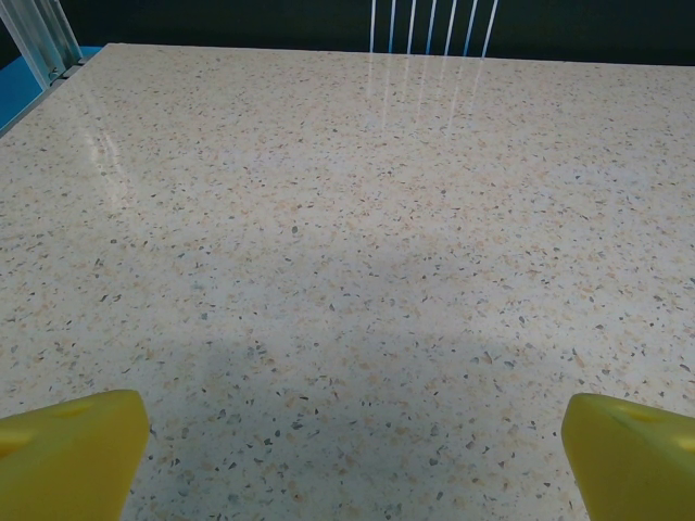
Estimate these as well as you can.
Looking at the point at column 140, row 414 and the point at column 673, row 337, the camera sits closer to the point at column 140, row 414.
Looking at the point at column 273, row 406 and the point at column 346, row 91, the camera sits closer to the point at column 273, row 406.
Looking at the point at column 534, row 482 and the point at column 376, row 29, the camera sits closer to the point at column 534, row 482.
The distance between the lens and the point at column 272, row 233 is twenty-four centimetres.
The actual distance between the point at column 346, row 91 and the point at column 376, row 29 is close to eleven centimetres.
